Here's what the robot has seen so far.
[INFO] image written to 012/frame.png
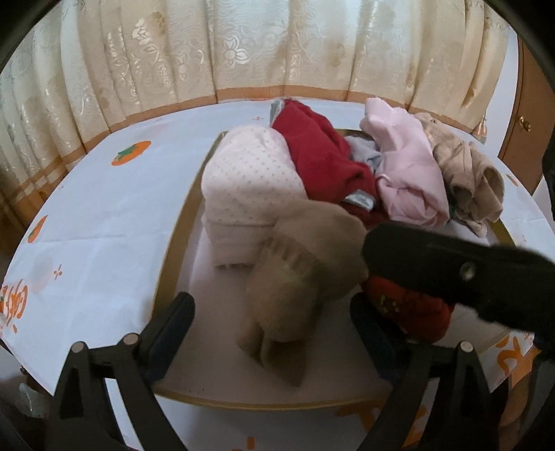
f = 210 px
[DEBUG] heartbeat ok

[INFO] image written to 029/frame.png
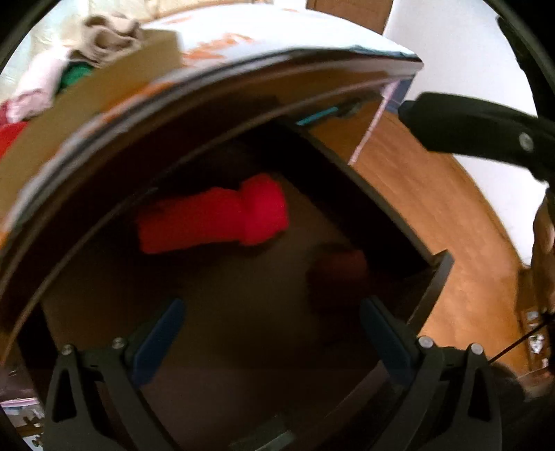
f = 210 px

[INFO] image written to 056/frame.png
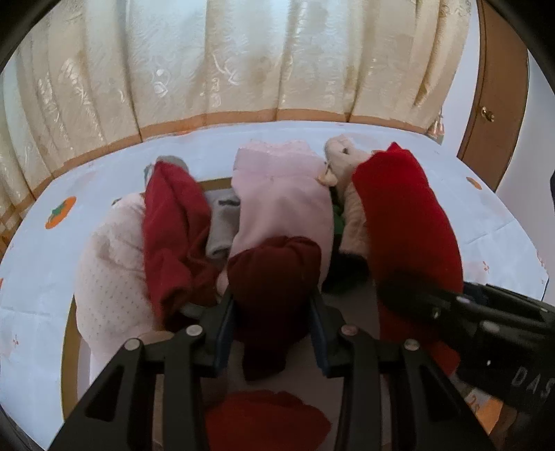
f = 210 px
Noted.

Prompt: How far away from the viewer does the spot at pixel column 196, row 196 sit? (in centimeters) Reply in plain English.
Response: In this image, the depth of the spot at pixel column 196, row 196 is roughly 16.8 centimetres.

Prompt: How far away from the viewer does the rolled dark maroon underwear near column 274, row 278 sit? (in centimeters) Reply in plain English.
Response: Looking through the camera, the rolled dark maroon underwear near column 274, row 278 is about 10.8 centimetres away.

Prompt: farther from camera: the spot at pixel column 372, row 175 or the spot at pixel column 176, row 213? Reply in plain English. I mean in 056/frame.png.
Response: When the spot at pixel column 372, row 175 and the spot at pixel column 176, row 213 are compared by camera distance, the farther is the spot at pixel column 176, row 213.

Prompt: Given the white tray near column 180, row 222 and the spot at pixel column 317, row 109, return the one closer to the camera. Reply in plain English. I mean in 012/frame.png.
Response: Between the white tray near column 180, row 222 and the spot at pixel column 317, row 109, the one that comes first in depth is the white tray near column 180, row 222.

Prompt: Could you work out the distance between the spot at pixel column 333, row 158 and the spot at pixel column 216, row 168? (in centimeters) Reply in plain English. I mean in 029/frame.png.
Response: The distance separating the spot at pixel column 333, row 158 and the spot at pixel column 216, row 168 is roughly 13.4 centimetres.

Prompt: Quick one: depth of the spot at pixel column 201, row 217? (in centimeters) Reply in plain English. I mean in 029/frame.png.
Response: From where the picture was taken, the spot at pixel column 201, row 217 is about 16.9 centimetres away.

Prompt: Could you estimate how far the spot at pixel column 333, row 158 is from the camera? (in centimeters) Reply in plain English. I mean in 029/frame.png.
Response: The camera is separated from the spot at pixel column 333, row 158 by 20.3 centimetres.

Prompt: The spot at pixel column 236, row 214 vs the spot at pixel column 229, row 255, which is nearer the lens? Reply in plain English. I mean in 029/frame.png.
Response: Checking the spot at pixel column 236, row 214 against the spot at pixel column 229, row 255, the one with less depth is the spot at pixel column 236, row 214.

